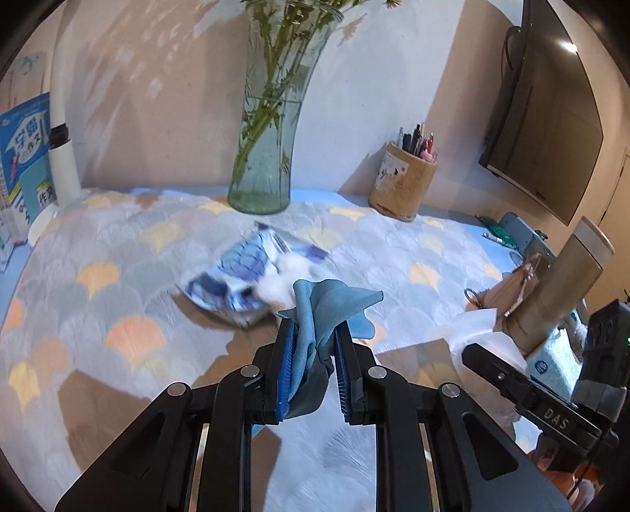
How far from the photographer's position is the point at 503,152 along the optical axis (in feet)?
1.06

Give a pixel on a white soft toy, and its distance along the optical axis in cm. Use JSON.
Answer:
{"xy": [276, 286], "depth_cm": 17.3}

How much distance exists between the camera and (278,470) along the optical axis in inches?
4.44

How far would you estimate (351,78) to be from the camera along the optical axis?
294mm

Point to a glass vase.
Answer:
[268, 158]

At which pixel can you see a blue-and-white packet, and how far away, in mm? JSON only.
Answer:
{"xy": [244, 276], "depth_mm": 180}

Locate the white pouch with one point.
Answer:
(482, 327)

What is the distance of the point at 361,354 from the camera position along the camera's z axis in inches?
3.44

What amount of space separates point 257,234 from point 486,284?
14.11 inches

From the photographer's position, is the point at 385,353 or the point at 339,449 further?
the point at 385,353

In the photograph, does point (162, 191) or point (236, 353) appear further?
point (162, 191)

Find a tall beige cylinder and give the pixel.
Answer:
[559,288]

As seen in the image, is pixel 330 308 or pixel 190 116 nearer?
pixel 330 308

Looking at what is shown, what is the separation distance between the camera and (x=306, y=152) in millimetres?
372

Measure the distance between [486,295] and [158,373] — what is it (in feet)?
1.24

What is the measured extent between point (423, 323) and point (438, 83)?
1.378 feet

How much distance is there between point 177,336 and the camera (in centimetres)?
16.7

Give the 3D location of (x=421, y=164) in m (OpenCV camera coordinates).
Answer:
(0.172, -0.156, 0.332)

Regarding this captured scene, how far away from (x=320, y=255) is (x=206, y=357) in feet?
0.43

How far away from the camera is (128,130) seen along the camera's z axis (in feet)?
0.83

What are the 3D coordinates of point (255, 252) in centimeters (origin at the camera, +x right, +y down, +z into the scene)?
(-4.7, -0.9, 20.0)

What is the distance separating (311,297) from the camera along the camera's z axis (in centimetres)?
12.6

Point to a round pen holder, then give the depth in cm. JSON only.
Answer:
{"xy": [402, 189], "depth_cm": 36.7}
